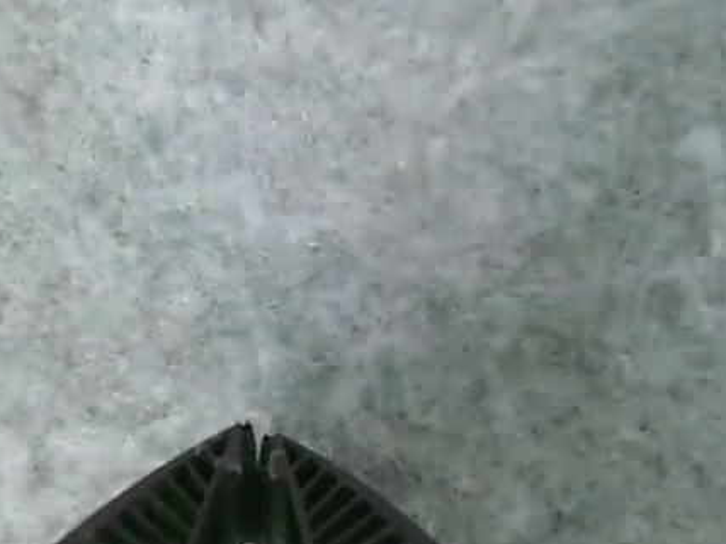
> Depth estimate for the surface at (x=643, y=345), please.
Close to 5 inches.
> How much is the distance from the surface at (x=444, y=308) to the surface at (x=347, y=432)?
Somewhere around 1 inch.
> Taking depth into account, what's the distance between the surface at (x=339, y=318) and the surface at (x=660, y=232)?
The distance is about 2 inches.
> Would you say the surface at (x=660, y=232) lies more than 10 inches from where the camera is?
no
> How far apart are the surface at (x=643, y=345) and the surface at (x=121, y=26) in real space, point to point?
~5 inches
